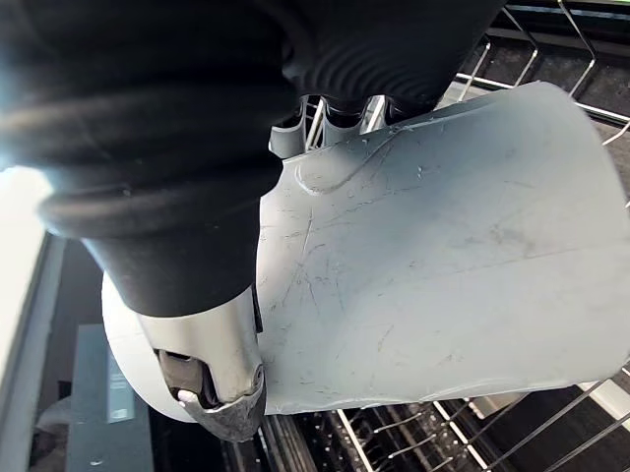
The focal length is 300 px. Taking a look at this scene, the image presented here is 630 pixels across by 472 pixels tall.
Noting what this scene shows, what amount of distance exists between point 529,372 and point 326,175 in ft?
0.26

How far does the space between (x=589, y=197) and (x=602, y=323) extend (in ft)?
0.10

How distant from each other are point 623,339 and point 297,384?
0.09 m

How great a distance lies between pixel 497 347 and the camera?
0.08 m

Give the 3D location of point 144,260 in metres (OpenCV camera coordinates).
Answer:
(-0.030, 0.002, 0.055)

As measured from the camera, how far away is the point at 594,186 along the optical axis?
7.3 centimetres

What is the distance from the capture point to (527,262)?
0.248ft

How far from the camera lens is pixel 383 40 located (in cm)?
6.0

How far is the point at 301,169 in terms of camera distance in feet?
0.30

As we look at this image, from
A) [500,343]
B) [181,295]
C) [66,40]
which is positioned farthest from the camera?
[500,343]

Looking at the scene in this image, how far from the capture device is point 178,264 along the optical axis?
56 millimetres

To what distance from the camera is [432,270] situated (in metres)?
0.08

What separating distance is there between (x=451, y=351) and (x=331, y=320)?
3.4cm

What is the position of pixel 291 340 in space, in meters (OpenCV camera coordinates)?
(-0.004, 0.028, 0.090)

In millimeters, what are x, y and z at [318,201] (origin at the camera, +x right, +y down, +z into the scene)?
(4, -14, 88)

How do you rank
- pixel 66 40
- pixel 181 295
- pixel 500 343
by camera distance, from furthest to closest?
pixel 500 343 > pixel 181 295 > pixel 66 40

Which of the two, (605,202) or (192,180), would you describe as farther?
(605,202)

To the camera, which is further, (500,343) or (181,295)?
(500,343)

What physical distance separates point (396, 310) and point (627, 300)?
0.181ft

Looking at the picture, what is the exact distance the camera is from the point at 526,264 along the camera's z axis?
0.08m

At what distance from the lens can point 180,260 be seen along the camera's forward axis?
5.5cm

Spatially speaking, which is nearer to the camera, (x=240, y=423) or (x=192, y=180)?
(x=192, y=180)

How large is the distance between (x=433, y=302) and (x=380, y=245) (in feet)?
0.07
